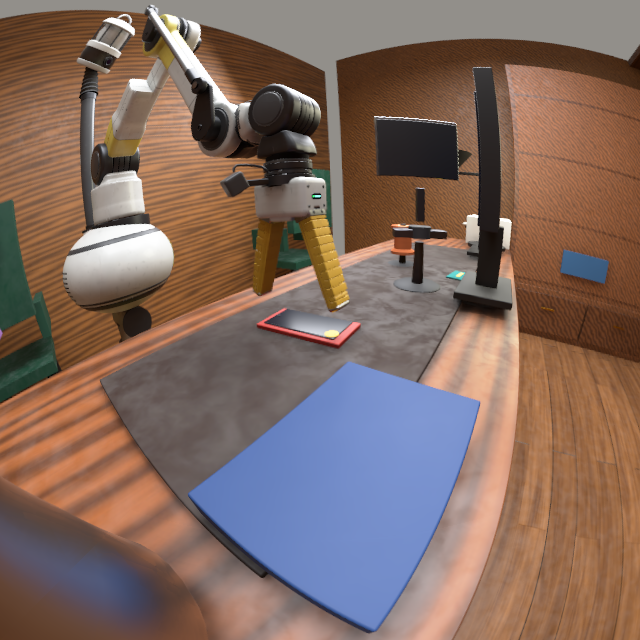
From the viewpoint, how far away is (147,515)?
0.156 meters

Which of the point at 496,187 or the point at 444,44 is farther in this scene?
the point at 444,44

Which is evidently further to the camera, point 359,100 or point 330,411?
point 359,100

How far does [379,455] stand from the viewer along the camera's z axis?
17.5 cm

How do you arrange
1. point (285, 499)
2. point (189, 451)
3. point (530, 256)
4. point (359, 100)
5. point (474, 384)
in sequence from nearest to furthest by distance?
point (285, 499), point (189, 451), point (474, 384), point (530, 256), point (359, 100)

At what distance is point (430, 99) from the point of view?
6.732ft

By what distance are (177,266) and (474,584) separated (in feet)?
7.614

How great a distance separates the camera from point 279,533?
0.124m

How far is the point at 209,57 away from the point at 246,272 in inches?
83.45

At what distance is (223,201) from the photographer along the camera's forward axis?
2.180m

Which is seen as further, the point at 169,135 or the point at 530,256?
the point at 530,256

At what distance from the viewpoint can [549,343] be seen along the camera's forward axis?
175.5 cm

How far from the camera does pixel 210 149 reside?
1.067 feet

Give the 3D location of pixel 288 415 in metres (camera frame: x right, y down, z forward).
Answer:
(-0.026, 0.077, 0.218)

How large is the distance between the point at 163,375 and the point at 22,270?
1.139 m

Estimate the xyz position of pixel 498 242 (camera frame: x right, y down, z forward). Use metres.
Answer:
(0.359, -0.156, 0.470)

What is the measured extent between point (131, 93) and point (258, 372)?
0.646 metres

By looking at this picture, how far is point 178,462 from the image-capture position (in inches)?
7.99

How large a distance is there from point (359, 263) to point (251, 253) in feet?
6.466

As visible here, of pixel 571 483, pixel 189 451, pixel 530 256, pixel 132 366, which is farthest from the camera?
pixel 530 256

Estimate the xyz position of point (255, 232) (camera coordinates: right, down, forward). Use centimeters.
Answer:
(-54.8, -74.3, 226.2)

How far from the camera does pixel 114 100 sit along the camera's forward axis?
1133 mm

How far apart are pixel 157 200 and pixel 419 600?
7.513 ft
